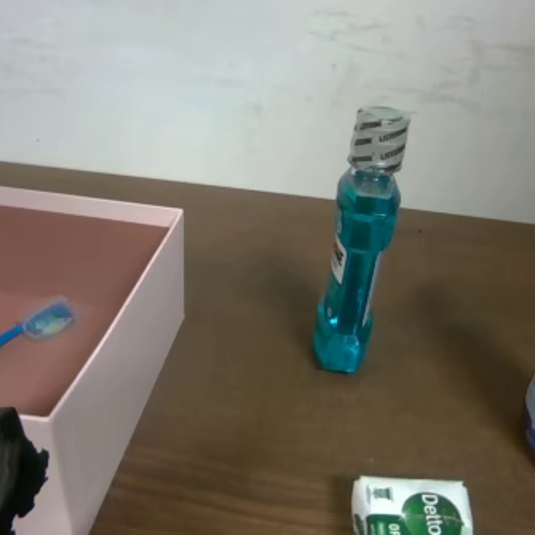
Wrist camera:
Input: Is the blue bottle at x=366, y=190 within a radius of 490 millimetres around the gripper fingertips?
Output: yes
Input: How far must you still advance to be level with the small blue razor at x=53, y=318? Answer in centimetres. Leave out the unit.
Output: 24.9
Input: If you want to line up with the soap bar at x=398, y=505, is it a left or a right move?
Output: right
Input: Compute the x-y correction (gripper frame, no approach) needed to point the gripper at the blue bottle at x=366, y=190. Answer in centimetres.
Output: 5.1 to the right / 2.4 down
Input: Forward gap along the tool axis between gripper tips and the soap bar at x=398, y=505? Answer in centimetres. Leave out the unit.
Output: 9.7
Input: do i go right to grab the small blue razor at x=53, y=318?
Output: no
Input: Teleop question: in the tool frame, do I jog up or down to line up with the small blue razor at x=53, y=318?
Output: down
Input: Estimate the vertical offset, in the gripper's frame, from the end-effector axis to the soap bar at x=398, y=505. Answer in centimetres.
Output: 13.9 down
